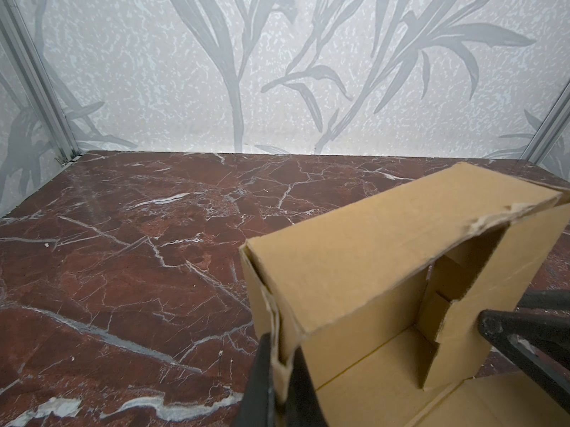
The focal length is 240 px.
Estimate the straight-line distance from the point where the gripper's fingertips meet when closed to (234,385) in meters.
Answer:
0.15

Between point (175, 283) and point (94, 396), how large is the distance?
113mm

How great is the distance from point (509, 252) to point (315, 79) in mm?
515

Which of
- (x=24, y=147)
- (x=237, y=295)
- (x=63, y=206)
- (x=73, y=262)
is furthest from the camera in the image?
(x=24, y=147)

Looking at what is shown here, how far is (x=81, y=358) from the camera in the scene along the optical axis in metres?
0.22

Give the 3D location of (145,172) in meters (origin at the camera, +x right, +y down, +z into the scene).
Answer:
(-0.280, -0.078, 0.478)

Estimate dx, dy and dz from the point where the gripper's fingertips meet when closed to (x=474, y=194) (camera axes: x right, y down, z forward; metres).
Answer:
(0.102, -0.060, 0.034)

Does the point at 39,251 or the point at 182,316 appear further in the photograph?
the point at 39,251

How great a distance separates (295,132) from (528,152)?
0.66 m

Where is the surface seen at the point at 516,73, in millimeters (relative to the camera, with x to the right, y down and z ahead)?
(550, -312, 575)

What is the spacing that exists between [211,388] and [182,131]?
522 mm

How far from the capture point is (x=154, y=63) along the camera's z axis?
0.49m

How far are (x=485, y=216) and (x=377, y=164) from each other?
19.44 inches

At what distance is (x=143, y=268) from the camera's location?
0.983ft

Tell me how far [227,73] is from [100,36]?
0.793 feet

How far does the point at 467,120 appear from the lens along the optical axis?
24.63 inches

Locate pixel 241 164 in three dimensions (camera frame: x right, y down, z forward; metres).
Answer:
(-0.096, -0.101, 0.529)

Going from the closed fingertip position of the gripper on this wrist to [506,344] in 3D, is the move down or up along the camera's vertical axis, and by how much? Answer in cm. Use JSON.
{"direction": "down", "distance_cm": 2.2}

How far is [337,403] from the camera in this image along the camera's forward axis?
18.3 centimetres

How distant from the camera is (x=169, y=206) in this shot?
40.0 centimetres

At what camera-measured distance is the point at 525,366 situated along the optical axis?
13.8 centimetres

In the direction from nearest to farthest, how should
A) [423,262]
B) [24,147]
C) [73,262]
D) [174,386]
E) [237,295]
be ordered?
[423,262], [174,386], [237,295], [73,262], [24,147]

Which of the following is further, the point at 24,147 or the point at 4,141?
the point at 24,147

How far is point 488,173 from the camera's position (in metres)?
0.14

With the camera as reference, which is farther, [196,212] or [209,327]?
[196,212]

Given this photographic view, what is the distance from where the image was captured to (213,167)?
51.0 centimetres

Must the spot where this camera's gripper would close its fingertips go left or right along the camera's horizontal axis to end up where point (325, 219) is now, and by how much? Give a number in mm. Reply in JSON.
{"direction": "right", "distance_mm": 20}
